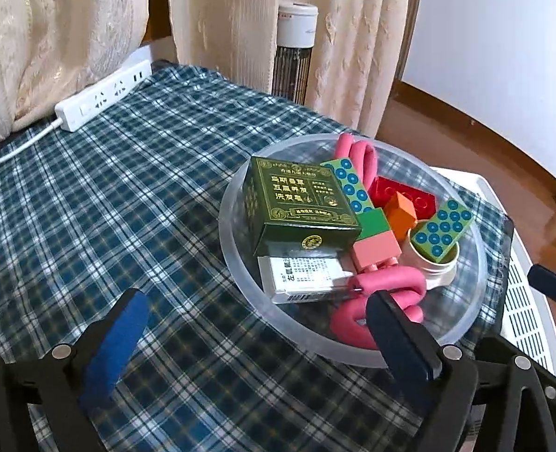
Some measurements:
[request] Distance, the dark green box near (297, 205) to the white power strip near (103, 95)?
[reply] about 0.366 m
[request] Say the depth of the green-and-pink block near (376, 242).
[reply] about 0.190 m
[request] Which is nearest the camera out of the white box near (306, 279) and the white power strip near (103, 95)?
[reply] the white box
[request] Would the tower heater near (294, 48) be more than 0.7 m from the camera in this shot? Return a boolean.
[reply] false
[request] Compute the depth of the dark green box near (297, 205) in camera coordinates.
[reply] about 0.173 m
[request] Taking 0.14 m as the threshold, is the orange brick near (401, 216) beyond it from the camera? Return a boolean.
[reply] true
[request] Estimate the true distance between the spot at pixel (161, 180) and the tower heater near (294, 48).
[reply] about 0.482 m
